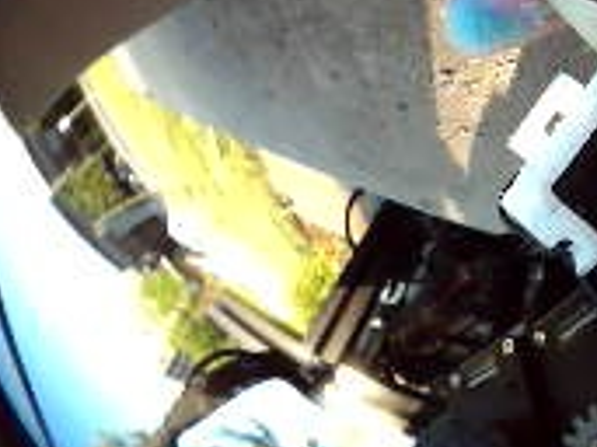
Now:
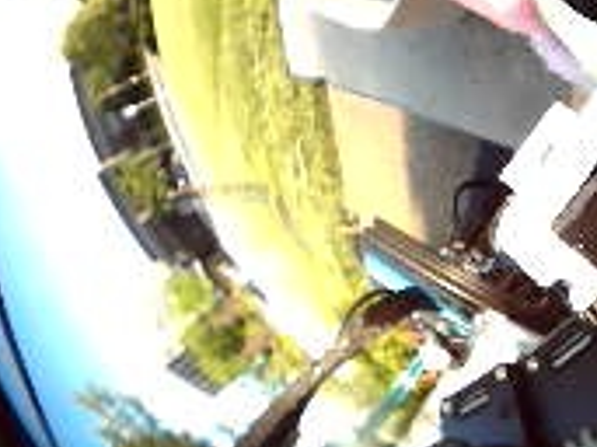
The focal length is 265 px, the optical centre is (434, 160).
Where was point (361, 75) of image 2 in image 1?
[171, 89]
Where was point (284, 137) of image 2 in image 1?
[199, 126]
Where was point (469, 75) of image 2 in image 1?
[258, 83]
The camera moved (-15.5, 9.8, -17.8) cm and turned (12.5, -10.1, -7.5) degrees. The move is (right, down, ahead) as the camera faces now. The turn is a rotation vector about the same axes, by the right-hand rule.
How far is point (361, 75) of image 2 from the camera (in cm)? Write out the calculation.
Match in image 1: (171, 89)
Lens distortion: too large to triangulate
Estimated depth ≈ 52.4 cm
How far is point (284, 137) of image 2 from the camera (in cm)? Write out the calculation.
Match in image 1: (199, 126)
Lens distortion: too large to triangulate
Estimated depth ≈ 211.6 cm
